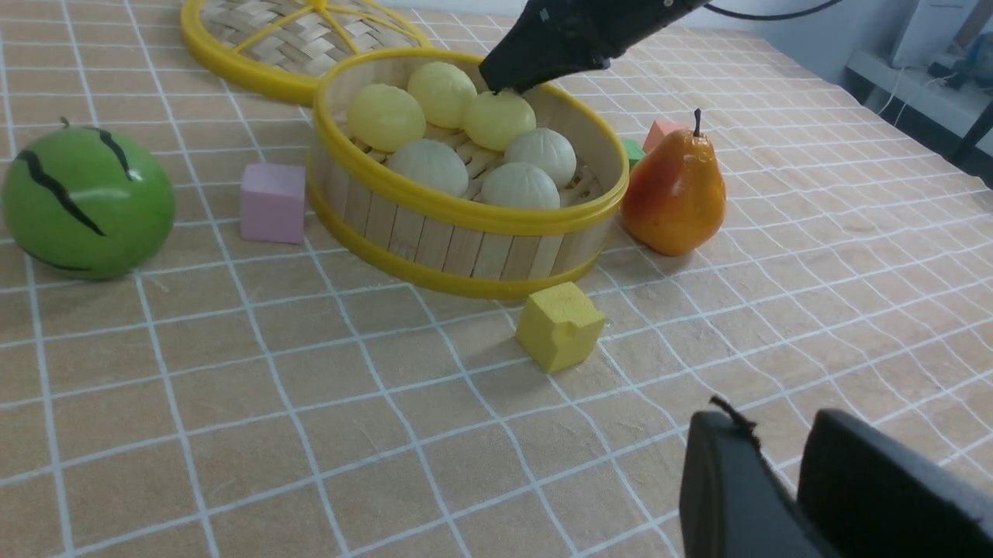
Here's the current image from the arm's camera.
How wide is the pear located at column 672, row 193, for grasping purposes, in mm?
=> My estimate is 81 millimeters.
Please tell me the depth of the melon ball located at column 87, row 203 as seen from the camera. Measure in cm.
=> About 32.4 centimeters from the camera.
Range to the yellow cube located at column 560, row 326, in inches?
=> Roughly 15.4 inches.
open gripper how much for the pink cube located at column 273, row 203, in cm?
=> Approximately 3.6 centimeters.
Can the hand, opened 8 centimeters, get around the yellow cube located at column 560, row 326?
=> Yes.
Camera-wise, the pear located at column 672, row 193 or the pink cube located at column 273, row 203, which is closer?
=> The pink cube sits closer.
